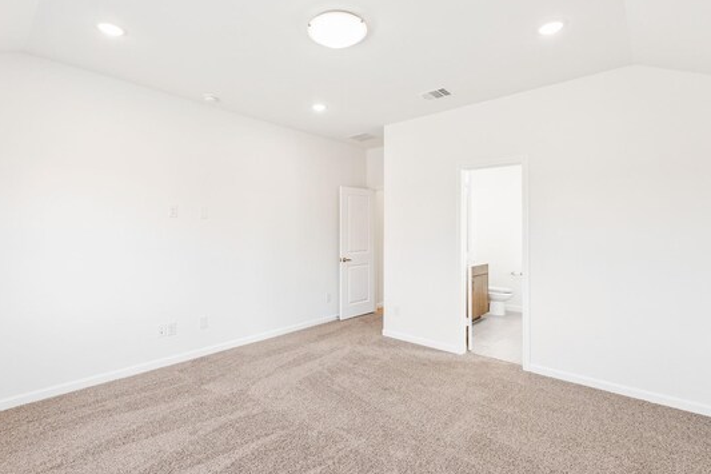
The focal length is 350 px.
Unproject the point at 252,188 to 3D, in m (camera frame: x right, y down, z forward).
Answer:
(-1.29, -0.61, 4.38)

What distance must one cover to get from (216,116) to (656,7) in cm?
386

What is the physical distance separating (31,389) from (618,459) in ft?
13.9

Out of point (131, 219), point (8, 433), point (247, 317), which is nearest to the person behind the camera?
point (8, 433)

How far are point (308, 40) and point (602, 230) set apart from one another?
2.90m

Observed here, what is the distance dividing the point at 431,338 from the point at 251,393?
2.18 meters

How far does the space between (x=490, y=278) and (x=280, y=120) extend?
14.7ft

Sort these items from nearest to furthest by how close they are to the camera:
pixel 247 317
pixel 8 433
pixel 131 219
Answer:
pixel 8 433 < pixel 131 219 < pixel 247 317

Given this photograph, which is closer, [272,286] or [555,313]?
[555,313]

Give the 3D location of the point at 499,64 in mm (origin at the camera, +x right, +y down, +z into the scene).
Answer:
(1193, -1433, 2912)

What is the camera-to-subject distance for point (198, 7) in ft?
6.91

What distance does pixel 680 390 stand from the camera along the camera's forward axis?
2812 millimetres

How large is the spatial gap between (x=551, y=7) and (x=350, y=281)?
4172mm

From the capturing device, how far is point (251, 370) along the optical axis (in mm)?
3529

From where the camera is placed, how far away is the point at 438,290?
4228mm

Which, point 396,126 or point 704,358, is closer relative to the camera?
point 704,358

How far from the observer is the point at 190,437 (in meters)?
2.40

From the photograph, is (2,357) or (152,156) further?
(152,156)

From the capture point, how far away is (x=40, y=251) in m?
2.87

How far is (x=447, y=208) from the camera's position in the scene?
4120 millimetres

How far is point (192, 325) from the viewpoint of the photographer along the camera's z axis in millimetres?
3852

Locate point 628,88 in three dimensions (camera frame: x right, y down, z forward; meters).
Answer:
(2.27, -1.24, 2.95)

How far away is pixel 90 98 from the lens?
3.08 m
